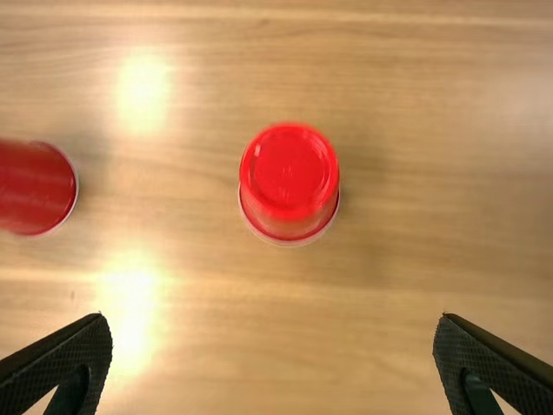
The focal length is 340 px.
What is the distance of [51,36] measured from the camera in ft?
1.138

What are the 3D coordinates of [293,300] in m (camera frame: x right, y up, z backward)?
(0.016, -0.088, -0.318)

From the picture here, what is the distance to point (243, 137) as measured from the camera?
13.09 inches

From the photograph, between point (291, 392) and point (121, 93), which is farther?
point (121, 93)

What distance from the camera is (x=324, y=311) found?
31.6 cm

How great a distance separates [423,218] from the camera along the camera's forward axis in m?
0.321

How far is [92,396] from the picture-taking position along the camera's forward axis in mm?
85

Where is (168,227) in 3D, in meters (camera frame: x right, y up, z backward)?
(-0.105, -0.020, -0.327)

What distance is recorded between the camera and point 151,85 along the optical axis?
340 mm

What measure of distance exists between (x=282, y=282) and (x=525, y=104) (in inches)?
11.44

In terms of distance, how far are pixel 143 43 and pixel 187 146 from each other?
0.119 metres

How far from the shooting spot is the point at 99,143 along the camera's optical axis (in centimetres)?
33.6

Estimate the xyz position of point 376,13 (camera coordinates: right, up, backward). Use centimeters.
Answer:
(10.0, 19.5, -33.8)

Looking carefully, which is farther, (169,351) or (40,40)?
(40,40)

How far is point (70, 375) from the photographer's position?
0.256ft

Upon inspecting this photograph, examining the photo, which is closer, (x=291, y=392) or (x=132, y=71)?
(x=291, y=392)

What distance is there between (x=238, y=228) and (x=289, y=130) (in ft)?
0.453

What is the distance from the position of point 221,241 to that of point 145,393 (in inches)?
6.36

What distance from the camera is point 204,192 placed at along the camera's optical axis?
329 mm

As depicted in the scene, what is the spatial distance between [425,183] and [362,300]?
0.417ft

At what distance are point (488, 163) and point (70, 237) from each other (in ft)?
1.356
